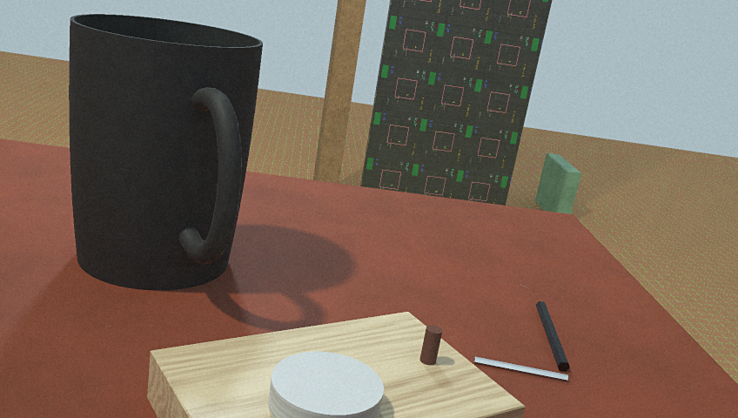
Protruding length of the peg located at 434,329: 15 mm
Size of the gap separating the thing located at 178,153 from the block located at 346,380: 48 mm
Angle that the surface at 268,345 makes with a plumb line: 90°
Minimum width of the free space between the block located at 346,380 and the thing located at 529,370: 27 mm
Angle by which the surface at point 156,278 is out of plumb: 6°
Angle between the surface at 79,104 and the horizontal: 88°
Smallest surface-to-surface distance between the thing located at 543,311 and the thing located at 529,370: 6 mm
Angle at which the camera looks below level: 18°
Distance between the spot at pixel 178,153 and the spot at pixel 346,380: 143 mm
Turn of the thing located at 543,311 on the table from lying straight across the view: 86°
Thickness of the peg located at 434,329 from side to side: 7 mm
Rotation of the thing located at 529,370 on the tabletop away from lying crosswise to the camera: 7°
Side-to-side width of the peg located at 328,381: 39 mm
